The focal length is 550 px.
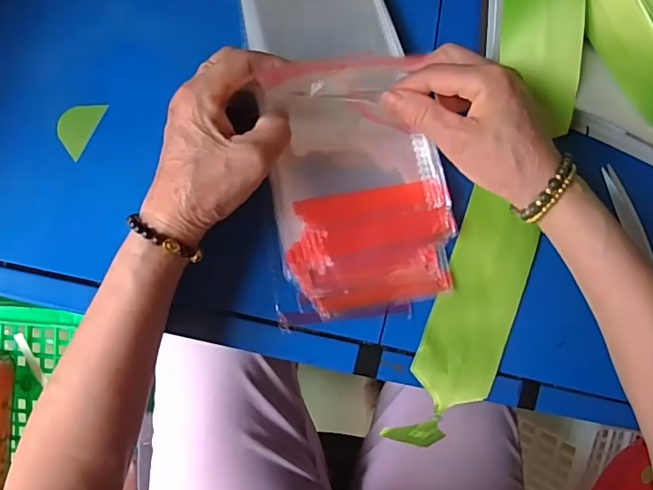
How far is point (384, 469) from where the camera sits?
1.613 ft

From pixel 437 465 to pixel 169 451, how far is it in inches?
9.66

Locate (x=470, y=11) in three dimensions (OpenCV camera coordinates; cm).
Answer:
(11.6, -18.4, 38.9)

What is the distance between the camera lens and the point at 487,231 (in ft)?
1.244

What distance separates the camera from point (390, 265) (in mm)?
362

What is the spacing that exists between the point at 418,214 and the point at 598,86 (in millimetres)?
185

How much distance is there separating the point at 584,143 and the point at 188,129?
0.304 m

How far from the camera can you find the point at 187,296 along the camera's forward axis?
0.350m

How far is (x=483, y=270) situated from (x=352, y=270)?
9.6 centimetres

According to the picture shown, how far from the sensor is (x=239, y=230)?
0.352 meters

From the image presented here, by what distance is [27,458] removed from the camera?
0.813 ft

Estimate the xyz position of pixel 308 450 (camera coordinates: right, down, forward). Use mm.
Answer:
(-14, 188, 477)

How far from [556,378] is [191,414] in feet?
0.983

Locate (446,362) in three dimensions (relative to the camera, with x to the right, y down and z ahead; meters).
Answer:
(0.085, 0.079, 0.369)

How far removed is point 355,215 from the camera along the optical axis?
35.7 cm

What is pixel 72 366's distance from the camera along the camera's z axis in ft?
0.874

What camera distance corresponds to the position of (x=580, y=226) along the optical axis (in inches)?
11.17

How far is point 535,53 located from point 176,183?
0.256 metres
